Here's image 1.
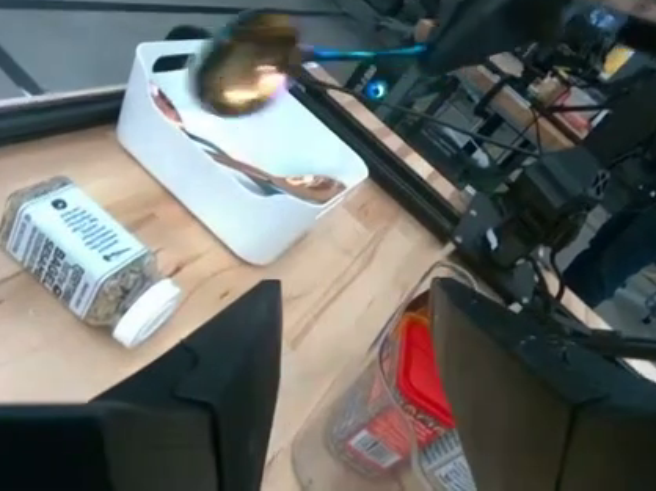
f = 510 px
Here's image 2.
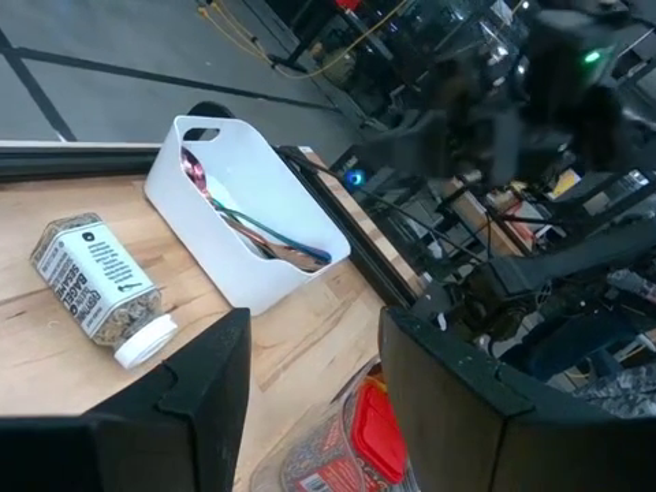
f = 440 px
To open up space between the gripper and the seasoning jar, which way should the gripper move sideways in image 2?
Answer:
Right.
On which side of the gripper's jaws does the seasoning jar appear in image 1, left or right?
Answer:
Left.
